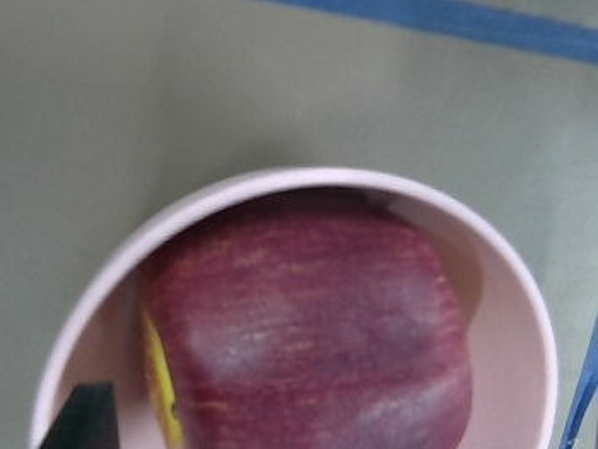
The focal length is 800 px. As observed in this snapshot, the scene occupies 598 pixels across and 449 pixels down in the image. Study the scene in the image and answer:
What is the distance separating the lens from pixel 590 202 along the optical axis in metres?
0.243

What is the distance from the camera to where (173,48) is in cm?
19.8

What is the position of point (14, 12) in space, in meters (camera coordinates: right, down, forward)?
(-0.067, -0.050, 0.187)

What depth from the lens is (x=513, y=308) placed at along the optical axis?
18.5cm

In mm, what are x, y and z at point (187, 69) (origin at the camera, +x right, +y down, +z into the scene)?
(-28, -39, 201)

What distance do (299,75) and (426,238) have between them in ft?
0.192

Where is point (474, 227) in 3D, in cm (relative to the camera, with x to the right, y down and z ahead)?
(3.7, 0.1, 17.1)

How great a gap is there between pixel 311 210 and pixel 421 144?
0.066m

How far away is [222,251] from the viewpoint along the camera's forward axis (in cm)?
16.0

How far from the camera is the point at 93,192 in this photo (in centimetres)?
20.3

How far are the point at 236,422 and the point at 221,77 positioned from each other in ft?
0.299

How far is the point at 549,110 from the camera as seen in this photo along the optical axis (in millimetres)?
231

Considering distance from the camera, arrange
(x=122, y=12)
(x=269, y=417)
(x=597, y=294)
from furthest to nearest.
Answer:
(x=597, y=294) > (x=122, y=12) > (x=269, y=417)

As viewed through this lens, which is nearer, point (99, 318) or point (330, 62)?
point (99, 318)

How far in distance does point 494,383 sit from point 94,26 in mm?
133

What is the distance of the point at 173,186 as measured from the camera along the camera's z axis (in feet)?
0.683

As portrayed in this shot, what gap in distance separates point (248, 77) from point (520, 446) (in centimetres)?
11.5

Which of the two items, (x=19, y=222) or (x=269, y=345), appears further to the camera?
(x=19, y=222)

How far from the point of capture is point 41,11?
7.41 inches

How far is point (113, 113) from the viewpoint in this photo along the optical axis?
199 mm

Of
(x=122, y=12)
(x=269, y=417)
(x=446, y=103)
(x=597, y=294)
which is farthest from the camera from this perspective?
(x=597, y=294)

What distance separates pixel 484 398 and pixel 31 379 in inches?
4.69

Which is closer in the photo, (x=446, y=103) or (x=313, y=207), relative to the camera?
(x=313, y=207)
